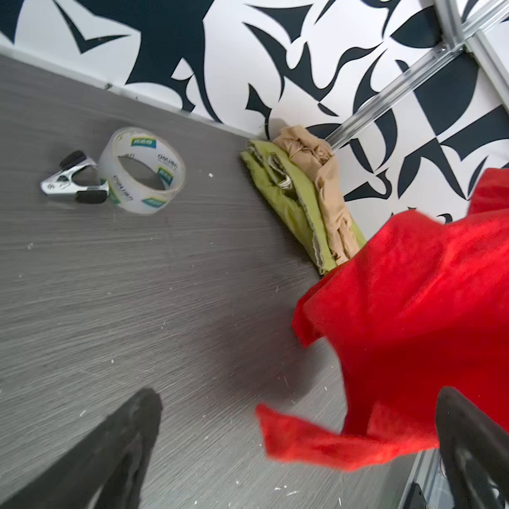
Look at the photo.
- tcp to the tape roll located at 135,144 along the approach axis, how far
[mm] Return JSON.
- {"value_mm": 315}
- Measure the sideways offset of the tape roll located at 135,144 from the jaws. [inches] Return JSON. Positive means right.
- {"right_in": -7.6}
